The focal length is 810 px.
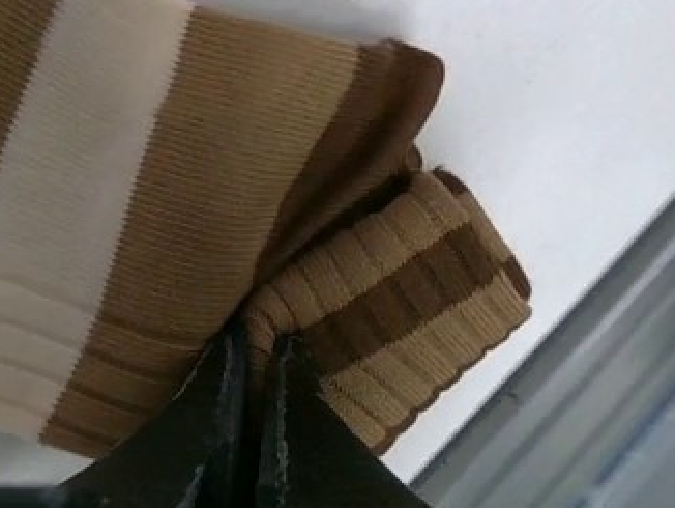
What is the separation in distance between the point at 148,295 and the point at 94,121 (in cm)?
3.0

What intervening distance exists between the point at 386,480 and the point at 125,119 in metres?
0.075

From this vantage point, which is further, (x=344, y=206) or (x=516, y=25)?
(x=516, y=25)

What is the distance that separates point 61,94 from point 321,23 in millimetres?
55

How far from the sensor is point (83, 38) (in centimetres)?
12.2

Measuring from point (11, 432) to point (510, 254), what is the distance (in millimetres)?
95

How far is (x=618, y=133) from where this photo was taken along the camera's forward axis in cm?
23.1

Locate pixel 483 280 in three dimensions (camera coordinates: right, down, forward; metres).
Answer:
(0.027, 0.005, 0.150)

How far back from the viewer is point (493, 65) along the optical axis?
0.190 m

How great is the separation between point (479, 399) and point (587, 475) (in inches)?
3.10

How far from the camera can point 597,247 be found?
9.63 inches

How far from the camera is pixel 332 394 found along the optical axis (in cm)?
14.8

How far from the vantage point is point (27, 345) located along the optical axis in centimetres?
13.2

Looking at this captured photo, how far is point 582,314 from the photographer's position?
0.253m

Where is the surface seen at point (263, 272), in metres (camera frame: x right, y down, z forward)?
(-0.013, 0.003, 0.146)

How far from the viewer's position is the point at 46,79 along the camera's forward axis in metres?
0.121

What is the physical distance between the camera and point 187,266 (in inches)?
5.42

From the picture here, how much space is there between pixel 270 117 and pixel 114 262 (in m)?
0.035

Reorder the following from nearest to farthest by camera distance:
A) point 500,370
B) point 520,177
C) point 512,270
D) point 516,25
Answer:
point 512,270 < point 516,25 < point 520,177 < point 500,370

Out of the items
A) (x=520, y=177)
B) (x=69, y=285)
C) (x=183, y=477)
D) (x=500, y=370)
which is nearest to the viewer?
(x=183, y=477)

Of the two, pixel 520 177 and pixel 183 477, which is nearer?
pixel 183 477

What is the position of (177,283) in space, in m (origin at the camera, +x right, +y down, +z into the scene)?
(-0.028, 0.005, 0.138)

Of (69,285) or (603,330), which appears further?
(603,330)
